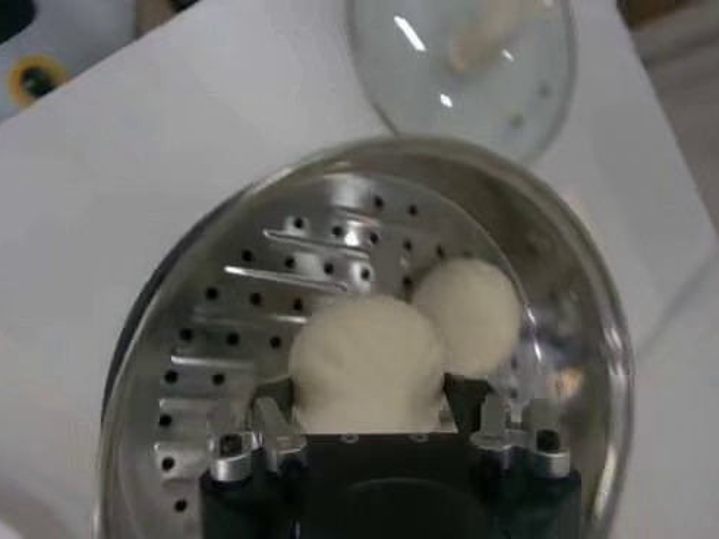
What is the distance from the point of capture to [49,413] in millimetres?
357

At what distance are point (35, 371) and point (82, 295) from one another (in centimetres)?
6.4

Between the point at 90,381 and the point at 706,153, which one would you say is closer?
the point at 90,381

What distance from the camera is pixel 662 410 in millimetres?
538

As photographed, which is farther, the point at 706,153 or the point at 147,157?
the point at 706,153

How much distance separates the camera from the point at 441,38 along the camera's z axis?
1.612 feet

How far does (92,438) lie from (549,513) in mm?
355

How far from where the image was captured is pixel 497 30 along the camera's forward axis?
45.2 cm

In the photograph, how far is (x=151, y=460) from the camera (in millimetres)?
242

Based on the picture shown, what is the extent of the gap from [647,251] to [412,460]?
1.859ft

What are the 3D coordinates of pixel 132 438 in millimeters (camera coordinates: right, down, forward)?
(-109, 81, 230)

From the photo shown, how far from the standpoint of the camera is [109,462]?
20.7 centimetres

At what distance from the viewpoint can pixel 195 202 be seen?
0.400m

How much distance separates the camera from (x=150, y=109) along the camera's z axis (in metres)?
0.385

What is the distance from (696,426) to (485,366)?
0.361m

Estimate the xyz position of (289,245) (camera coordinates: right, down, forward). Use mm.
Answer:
(-40, -14, 275)

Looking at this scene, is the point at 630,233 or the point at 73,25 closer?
the point at 630,233

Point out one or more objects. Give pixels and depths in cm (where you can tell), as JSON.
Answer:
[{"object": "neighbour bun", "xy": [467, 308], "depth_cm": 28.3}, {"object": "held baozi", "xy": [369, 359]}]
